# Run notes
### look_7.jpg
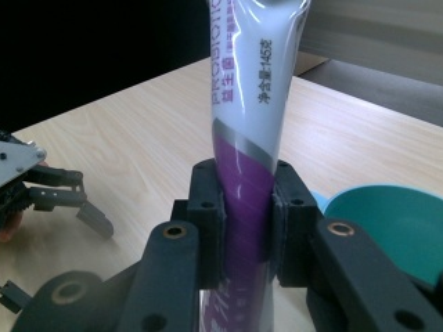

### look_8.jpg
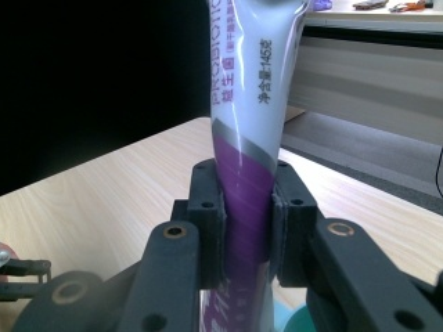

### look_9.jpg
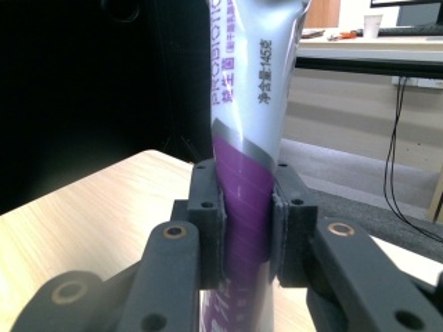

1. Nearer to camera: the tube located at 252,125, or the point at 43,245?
tube located at 252,125
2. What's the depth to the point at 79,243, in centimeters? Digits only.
42.1
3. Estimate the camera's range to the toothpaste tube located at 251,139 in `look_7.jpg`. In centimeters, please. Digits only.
8.1
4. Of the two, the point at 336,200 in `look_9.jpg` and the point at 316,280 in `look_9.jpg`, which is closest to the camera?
point at 316,280 in `look_9.jpg`
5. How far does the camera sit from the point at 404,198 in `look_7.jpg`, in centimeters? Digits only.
18.6
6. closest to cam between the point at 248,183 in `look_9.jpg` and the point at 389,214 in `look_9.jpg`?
point at 248,183 in `look_9.jpg`
